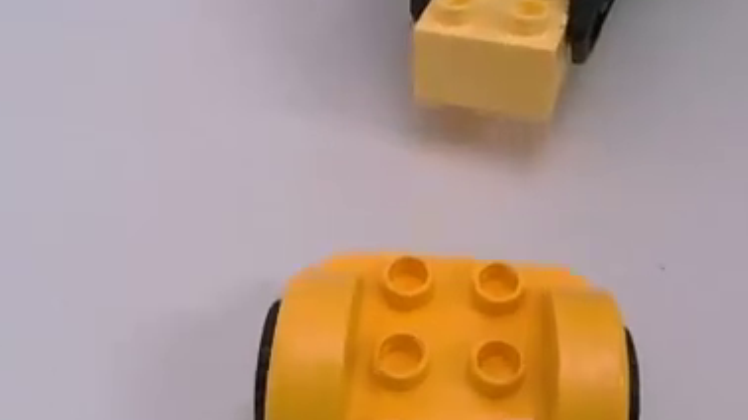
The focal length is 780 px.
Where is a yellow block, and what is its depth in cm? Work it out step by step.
Position in the image: (489, 38)
Edge pixels: (416, 26), (564, 45)
Apparent span = √((564 - 416)² + (45 - 26)²) = 149 px
Real span ≈ 3.3 cm
Depth = focal length · real span / apparent span = 780 · 3.3 / 149 = 17.3 cm
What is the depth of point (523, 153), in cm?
19.6
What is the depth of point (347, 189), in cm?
18.3
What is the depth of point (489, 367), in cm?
13.2
